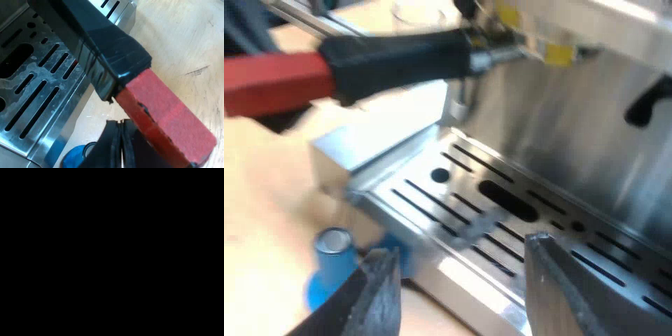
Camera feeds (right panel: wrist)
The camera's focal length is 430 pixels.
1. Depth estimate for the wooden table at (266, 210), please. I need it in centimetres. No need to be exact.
38 cm
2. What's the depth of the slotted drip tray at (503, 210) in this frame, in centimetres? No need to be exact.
33 cm
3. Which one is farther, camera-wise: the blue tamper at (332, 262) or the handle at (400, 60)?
The blue tamper
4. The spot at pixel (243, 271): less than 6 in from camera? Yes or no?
No
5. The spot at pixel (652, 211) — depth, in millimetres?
314 mm
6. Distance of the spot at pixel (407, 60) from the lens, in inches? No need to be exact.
9 in
